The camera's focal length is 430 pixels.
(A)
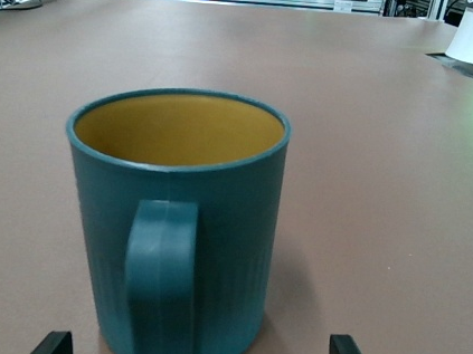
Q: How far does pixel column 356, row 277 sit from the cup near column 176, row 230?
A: 14.4 cm.
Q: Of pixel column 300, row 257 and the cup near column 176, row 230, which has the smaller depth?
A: The cup near column 176, row 230.
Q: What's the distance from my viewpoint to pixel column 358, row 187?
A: 32.4 cm.
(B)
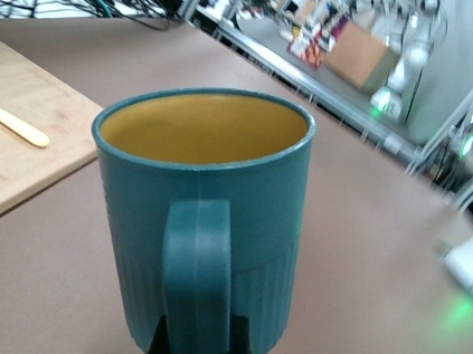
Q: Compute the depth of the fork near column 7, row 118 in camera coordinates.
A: 43.2 cm.
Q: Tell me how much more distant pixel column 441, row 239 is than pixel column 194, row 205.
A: 92.2 cm.
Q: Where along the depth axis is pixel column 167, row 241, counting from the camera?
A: 11.7 cm.
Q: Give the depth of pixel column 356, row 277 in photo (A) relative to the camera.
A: 23.3 cm.
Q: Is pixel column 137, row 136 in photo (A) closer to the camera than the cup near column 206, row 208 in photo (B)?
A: No.
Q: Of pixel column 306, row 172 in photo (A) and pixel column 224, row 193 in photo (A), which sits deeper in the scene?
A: Pixel column 306, row 172 in photo (A).
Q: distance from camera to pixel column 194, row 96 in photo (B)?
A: 19.1 cm.
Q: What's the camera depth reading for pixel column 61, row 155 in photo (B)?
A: 44.5 cm.
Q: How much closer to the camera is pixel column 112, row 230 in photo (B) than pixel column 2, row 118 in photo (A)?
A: 24.4 cm.
